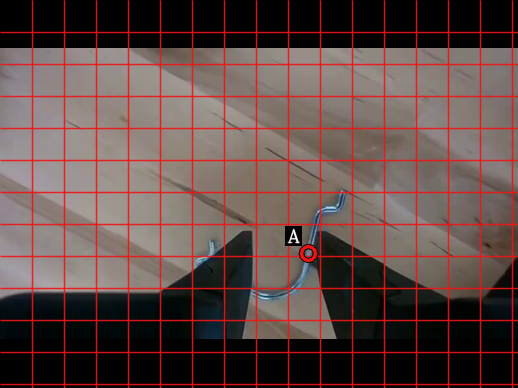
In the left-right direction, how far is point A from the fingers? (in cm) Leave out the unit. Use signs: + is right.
+1.5
